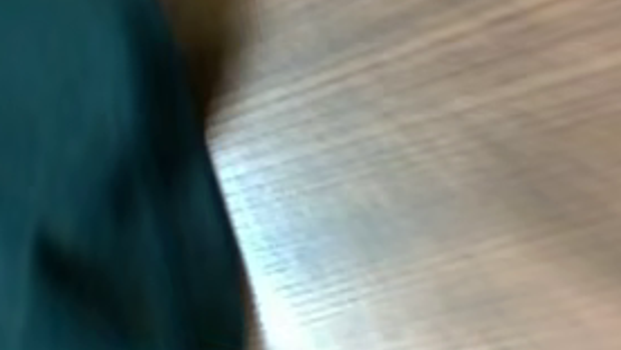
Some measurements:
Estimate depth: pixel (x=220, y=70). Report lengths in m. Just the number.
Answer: 0.184
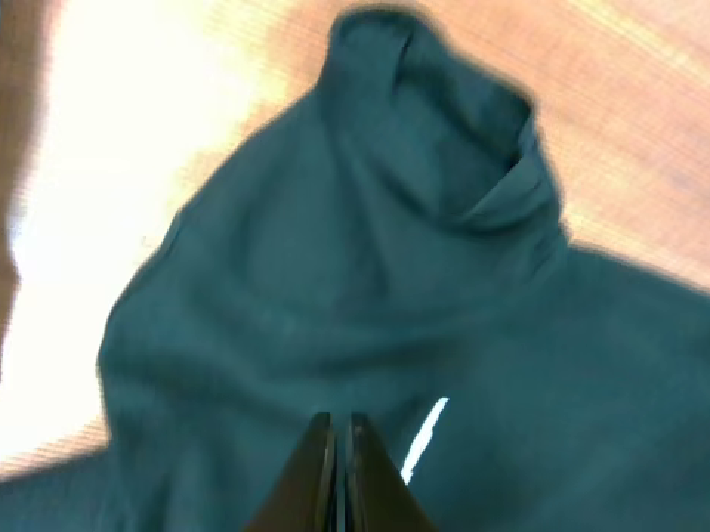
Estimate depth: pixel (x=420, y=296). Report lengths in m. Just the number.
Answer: 0.221
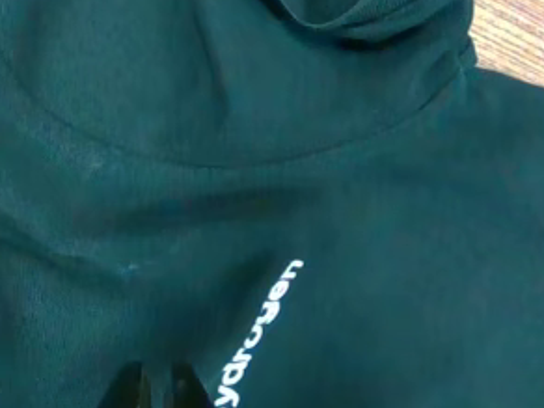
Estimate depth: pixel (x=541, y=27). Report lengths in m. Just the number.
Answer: 0.272
